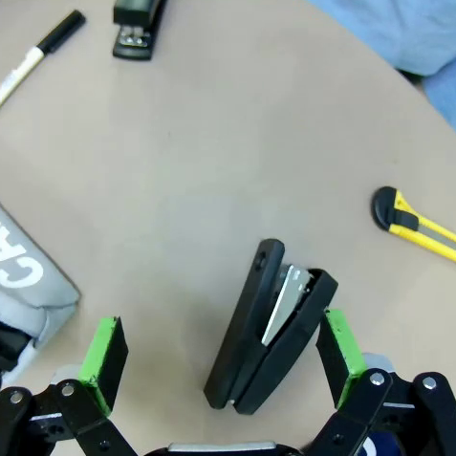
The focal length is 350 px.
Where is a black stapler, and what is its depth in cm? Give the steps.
Location: (284, 300)
Endpoints: (231, 318), (304, 346)
Apparent span = sqrt((304 - 231)^2 + (346 - 318)^2) = 78 px
Physical span ≈ 5.4 cm
Depth = focal length * physical span / apparent span = 350 * 5.4 / 78 = 24.2 cm
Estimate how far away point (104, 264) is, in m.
0.240
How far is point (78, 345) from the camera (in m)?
0.232
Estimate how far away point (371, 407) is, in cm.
7.6
